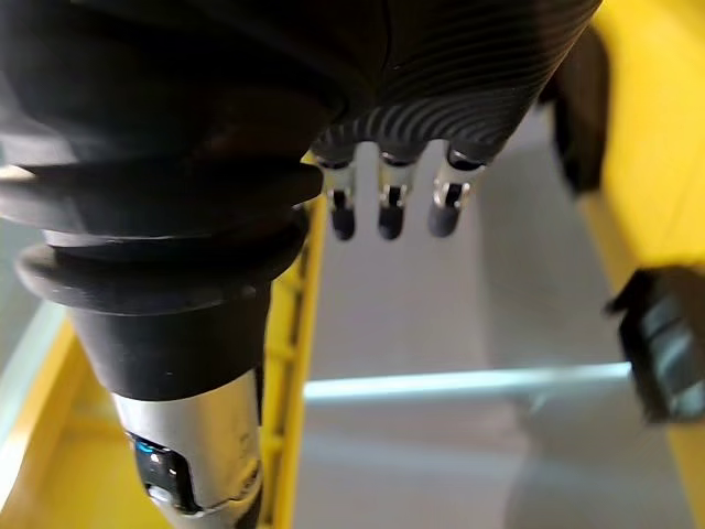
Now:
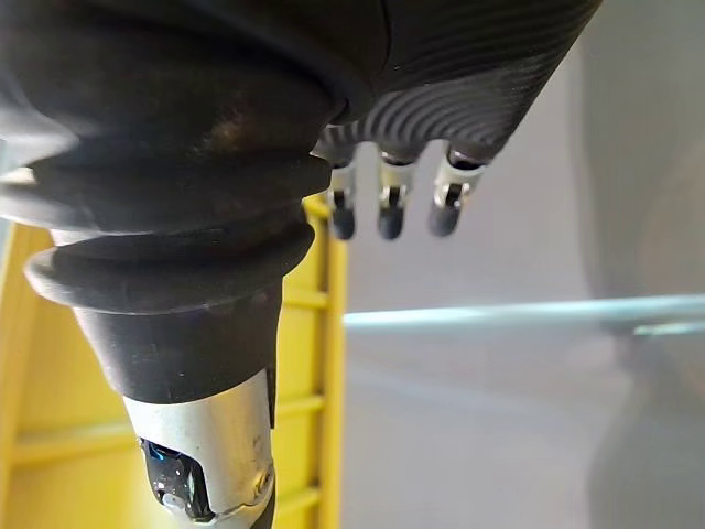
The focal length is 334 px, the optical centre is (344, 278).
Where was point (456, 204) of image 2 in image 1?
on the gripper
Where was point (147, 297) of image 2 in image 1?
on the gripper
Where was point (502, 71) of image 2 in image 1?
on the gripper
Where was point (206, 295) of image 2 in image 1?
on the gripper
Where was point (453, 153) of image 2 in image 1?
on the gripper
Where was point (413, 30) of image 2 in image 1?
on the gripper
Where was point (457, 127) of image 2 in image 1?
on the gripper
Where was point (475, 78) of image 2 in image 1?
on the gripper
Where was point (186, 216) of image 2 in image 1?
on the gripper
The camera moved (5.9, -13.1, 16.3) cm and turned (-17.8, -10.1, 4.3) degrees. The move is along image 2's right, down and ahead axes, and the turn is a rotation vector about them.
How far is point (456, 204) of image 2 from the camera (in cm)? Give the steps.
Same point in image 1: it moves with the camera, so can't triangulate
Estimated depth: about 16.5 cm
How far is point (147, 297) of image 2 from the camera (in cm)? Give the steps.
Same point in image 1: it moves with the camera, so can't triangulate
Estimated depth: about 5.4 cm
